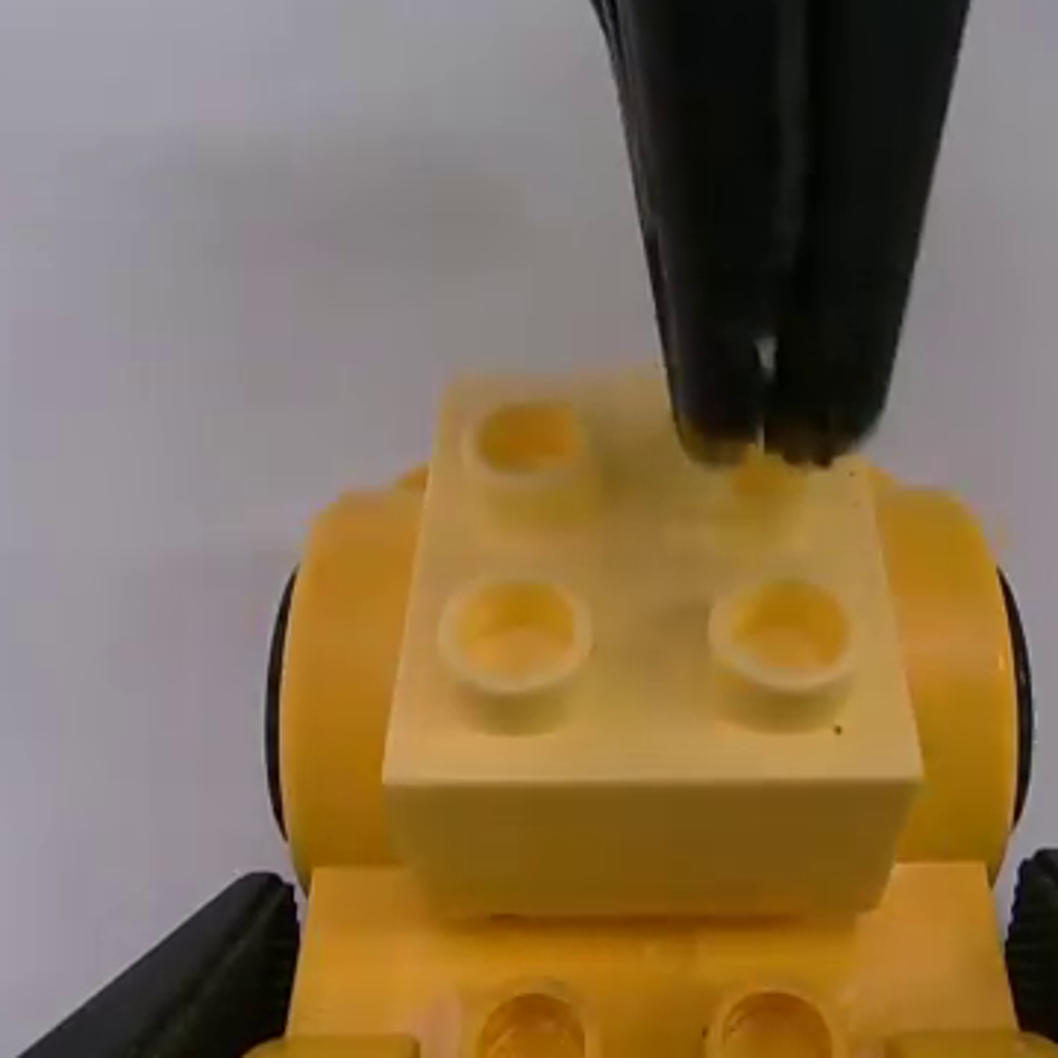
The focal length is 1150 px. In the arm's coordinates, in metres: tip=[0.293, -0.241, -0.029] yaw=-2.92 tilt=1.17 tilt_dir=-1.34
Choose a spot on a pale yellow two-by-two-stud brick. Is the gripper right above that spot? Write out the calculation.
Pale yellow two-by-two-stud brick: pixel (650, 750)
Going straight down, the gripper lands at: (651, 930)
Offset right in the picture ≈ 0.001 m
Offset up in the picture ≈ 0.000 m
Picture right, in the arm's axes = (cos(yaw), sin(yaw)) = (cos(-2.92), sin(-2.92)) = (-0.976, -0.220)
Picture up, in the arm's axes = (-sin(yaw), cos(yaw)) = (0.220, -0.976)
Move = offset right * picture right + offset up * picture up = 0.001 * (-0.976, -0.220) + 0.000 * (0.220, -0.976) = (-0.001, 0.000) m
Target = tip + move = (0.293, -0.241) + (-0.001, 0.000) = (0.292, -0.241) m
Distance to move = sqrt((-0.001)^2 + 0.000^2) = 0.001 m
Lined up (within 0.02 m)? 0.001 < 0.02, so yes
